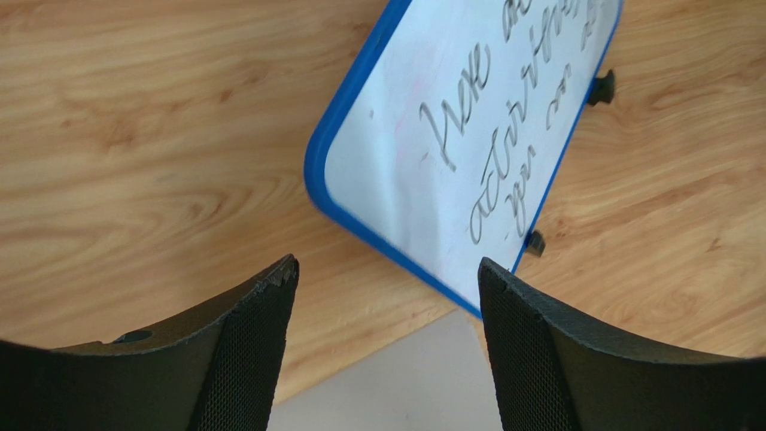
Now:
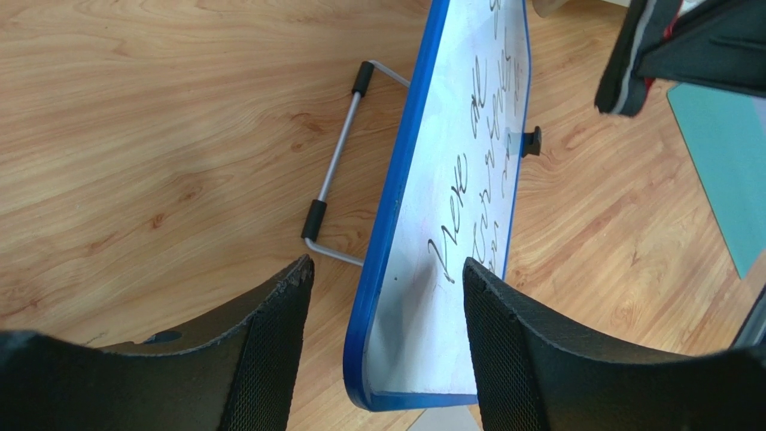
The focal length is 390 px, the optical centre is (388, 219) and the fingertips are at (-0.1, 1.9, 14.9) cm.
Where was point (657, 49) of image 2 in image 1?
out of view
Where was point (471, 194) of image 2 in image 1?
[492, 95]
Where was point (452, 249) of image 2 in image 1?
[454, 136]
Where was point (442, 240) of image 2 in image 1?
[442, 118]
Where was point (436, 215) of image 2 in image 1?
[436, 87]
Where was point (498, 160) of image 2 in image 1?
[545, 85]
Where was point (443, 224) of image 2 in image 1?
[445, 100]
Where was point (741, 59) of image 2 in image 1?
out of view
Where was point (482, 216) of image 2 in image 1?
[509, 129]
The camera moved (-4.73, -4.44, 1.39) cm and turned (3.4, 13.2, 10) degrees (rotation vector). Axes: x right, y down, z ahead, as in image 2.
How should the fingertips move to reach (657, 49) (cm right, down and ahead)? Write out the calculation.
In image 1: out of view, so can't triangulate
Depth by eye ≈ 21.6 cm
Right of the camera ≈ 15.2 cm
Down from the camera ≈ -9.6 cm
Offset = (right, down, depth) - fingertips = (15.2, -9.6, 21.6) - (-0.1, 1.9, 14.9) = (15.3, -11.5, 6.7) cm
Would the fingertips close on that exact spot? no
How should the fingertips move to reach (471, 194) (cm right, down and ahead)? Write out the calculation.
In image 1: (492, 95)
Lens distortion: small
Without the rotation = (492, 95) rotated by (-3.4, -13.2, -10) degrees = (379, 115)
Parallax in x = 379 - 471 = -92 px
Pixels from centre = 379 - 388 = -9 px
Depth = (focal length * move right - pixels from centre * move ahead) / parallax = (390 * (-4.73) - (-9) * 1.39) / (-92) = (-1844.7 - (-12.51)) / (-92) = -1832.19 / (-92) = 19.9 cm
Right of the camera = (x - centre x) * depth / focal length = (471 - 388) * 19.9 / 390 = 4.2 cm
Down from the camera = (y - centre y) * depth / focal length = (194 - 219) * 19.9 / 390 = -1.3 cm
Offset = (right, down, depth) - fingertips = (4.2, -1.3, 19.9) - (-0.1, 1.9, 14.9) = (4.3, -3.2, 5.0) cm
Would the fingertips close on that exact spot? no
